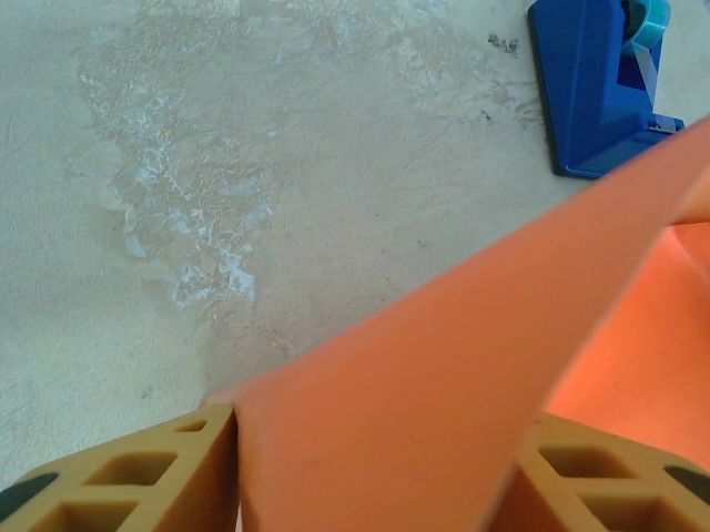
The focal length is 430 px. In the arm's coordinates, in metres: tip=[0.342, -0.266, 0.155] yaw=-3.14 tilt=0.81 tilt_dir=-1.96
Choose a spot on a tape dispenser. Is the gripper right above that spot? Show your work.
Tape dispenser: pixel (605, 84)
Spot straight below the gripper: (252, 400)
Error right in the image ~ 0.215 m
Error up in the image ~ 0.208 m
Image right, in the arm's axes = (cos(yaw), sin(yaw)) = (cos(-3.14), sin(-3.14)) = (-1.000, -0.002)
Image up, in the arm's axes = (-sin(yaw), cos(yaw)) = (0.002, -1.000)
Move = error right * image right + error up * image up = 0.215 * (-1.000, -0.002) + 0.208 * (0.002, -1.000) = (-0.215, -0.208) m
Goal = tip + move = (0.342, -0.266) + (-0.215, -0.208) = (0.127, -0.474) m
Length of the move = sqrt((-0.215)**2 + (-0.208)**2) = 0.299 m
Lined up (within 0.02 m)? 0.299 >= 0.02, so no
